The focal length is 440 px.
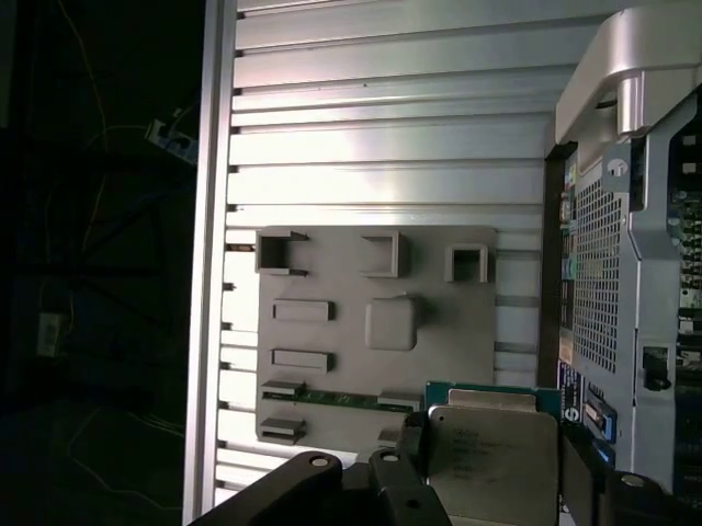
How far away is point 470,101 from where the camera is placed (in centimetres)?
37.7

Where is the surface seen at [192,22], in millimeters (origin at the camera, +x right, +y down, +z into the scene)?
(-481, -767, 1324)

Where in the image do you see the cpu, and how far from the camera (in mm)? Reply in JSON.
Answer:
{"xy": [488, 466], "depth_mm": 143}

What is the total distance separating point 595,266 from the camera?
0.849 ft

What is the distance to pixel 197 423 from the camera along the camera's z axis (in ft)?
1.418

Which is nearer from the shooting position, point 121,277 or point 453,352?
point 453,352

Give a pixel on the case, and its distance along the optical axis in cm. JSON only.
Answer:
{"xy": [598, 275], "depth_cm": 25.1}

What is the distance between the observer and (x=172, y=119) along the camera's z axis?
4.377 ft

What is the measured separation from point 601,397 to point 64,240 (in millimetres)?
1626

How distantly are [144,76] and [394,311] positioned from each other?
4.770ft

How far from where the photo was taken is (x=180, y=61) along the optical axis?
4.370ft

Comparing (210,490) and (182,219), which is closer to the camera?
(210,490)

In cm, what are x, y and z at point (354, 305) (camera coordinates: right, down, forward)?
(0.5, 3.0, 39.1)

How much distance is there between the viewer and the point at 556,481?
137 millimetres

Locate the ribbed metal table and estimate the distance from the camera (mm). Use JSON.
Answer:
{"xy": [384, 132], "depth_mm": 397}

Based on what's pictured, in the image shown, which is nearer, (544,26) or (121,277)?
(544,26)

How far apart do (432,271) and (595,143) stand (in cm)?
15.4

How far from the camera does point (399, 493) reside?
0.094 metres

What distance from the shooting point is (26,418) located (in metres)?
1.459

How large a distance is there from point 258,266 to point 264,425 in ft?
0.468
